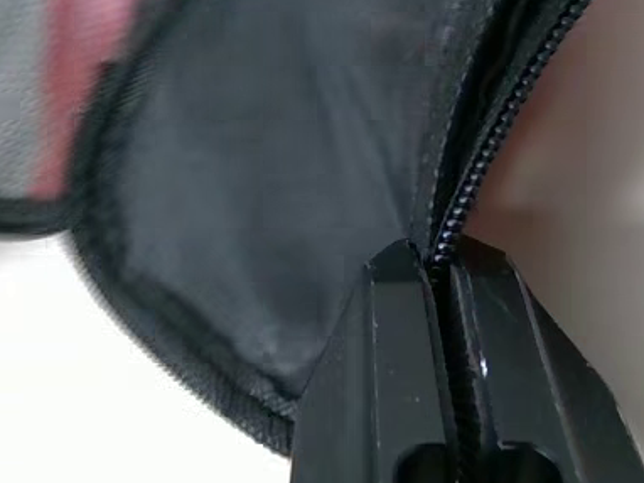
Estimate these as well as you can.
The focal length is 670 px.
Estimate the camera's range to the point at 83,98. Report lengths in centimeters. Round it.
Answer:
19 cm
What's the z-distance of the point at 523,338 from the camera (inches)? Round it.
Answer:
3 in
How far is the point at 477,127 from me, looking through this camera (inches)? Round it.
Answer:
3 in
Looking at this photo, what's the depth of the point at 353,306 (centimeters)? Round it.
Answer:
8 cm
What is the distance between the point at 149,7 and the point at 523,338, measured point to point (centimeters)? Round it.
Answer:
15 cm
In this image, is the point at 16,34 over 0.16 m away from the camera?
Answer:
Yep
